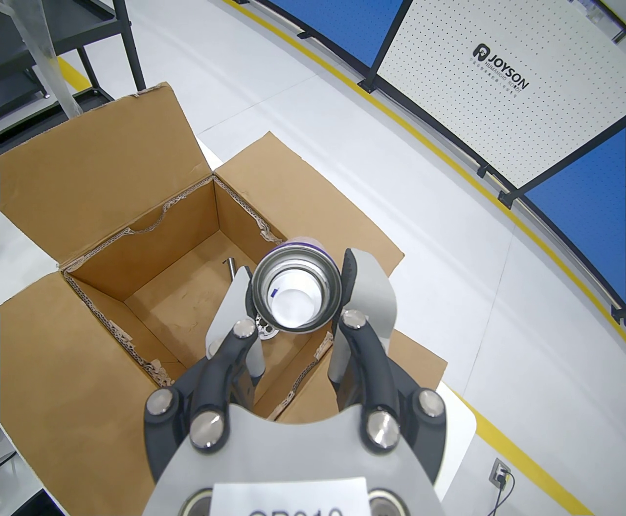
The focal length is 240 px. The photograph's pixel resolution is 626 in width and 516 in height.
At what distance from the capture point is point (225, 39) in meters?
1.73

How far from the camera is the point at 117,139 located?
257 millimetres

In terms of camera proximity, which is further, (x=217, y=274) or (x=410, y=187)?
(x=410, y=187)

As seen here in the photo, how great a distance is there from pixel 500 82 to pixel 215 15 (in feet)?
7.58

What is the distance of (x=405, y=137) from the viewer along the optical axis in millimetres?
1765

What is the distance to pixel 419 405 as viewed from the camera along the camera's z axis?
7.0 centimetres

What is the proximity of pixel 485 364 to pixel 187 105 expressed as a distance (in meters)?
2.24

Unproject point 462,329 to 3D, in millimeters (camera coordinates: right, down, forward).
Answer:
(852, 352, 1238)

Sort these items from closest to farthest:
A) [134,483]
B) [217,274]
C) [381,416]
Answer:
1. [381,416]
2. [134,483]
3. [217,274]

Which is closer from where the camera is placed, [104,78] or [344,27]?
[104,78]

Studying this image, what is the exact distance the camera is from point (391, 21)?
150.9cm

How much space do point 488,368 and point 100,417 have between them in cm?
157.0

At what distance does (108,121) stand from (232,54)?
2.04m

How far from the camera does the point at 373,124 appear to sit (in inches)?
67.99

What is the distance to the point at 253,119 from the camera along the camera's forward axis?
145.2 centimetres

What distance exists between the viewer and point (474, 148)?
175.1 centimetres

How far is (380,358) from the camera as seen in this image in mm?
76

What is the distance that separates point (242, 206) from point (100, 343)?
230 millimetres

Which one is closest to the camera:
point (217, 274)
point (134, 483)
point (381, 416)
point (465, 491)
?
point (381, 416)

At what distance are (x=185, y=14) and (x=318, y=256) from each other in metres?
2.83

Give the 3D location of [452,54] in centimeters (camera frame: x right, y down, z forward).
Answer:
(100.9, -142.4, 143.5)

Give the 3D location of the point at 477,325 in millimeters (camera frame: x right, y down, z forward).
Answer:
(963, 341, 1272)

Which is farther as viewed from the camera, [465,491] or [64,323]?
[465,491]
